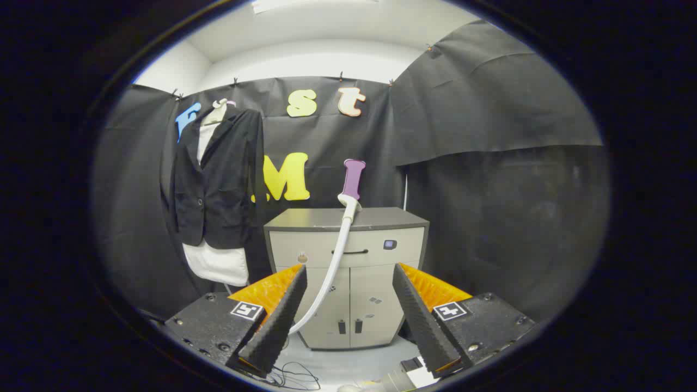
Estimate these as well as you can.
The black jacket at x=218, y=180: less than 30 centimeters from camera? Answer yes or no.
No.
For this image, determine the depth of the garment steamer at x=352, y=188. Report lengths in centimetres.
About 107.2 centimeters.
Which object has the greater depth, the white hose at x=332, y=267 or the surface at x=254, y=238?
The surface at x=254, y=238.
